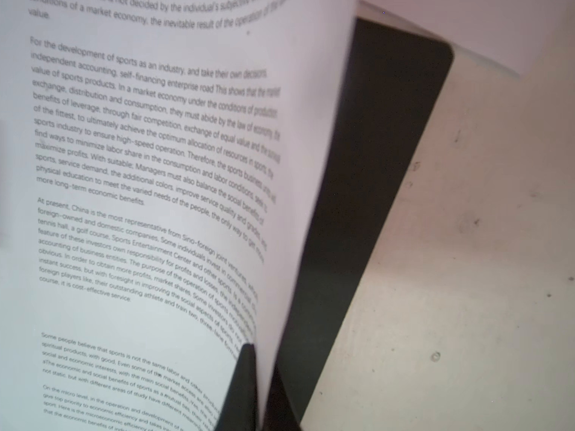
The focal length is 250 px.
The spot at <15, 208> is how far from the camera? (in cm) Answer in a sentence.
It's roughly 12.1 centimetres from the lens.

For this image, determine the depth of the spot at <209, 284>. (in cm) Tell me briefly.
Looks like 13.6 centimetres.

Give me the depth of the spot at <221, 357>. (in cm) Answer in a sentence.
It's 14.7 centimetres away.

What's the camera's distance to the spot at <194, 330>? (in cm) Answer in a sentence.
It's 14.3 centimetres away.

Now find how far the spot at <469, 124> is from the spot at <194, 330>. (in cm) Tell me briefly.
Somewhere around 17.0 centimetres.

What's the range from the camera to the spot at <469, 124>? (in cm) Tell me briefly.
12.6 centimetres from the camera.

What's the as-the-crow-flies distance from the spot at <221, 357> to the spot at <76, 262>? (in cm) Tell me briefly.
Straight line: 9.8 centimetres.

